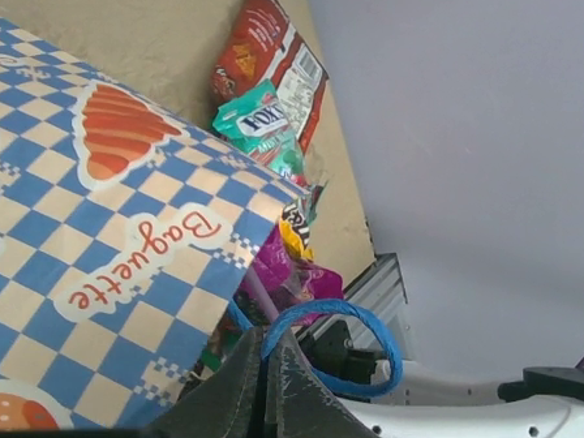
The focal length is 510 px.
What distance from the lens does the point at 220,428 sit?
74 millimetres

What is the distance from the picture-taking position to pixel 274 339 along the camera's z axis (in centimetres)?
12.7

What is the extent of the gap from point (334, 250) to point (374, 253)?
0.543ft

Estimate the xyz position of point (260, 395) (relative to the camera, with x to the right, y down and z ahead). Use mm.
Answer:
(-6, 33, 94)

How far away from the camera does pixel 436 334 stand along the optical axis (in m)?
0.907

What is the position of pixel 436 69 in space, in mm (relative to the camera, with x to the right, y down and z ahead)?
(208, -215, 743)

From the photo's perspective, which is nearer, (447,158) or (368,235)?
(447,158)

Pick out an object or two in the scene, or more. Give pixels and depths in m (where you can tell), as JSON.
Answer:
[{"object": "blue cord handle", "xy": [333, 320]}, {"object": "magenta-purple packet", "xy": [293, 275], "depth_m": 0.446}]

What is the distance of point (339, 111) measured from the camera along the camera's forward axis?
0.850 metres

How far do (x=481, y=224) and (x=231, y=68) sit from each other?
17.84 inches

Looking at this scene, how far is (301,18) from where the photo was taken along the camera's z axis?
29.70 inches

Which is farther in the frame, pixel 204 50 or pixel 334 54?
pixel 334 54

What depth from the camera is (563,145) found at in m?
0.681

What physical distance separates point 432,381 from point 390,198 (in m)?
0.430

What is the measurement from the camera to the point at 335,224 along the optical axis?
0.779 m

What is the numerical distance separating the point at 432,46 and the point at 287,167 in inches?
13.45

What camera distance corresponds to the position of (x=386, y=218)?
87.6cm
